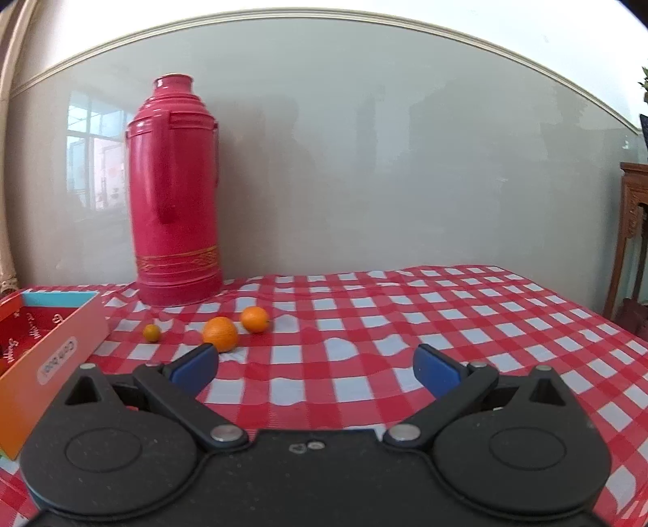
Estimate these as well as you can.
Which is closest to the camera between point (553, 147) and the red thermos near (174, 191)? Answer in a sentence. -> Of point (553, 147) and the red thermos near (174, 191), the shallower in depth is the red thermos near (174, 191).
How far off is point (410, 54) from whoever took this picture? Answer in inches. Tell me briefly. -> The depth of point (410, 54) is 19.1 inches.
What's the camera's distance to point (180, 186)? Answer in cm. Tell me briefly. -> From the lens, point (180, 186) is about 37.9 centimetres away.
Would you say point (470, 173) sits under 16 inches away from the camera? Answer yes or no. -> no
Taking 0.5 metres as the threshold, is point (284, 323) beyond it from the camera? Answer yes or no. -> no
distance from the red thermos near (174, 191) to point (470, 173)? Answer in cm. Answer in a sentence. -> The straight-line distance between the red thermos near (174, 191) and point (470, 173) is 56.8 centimetres.
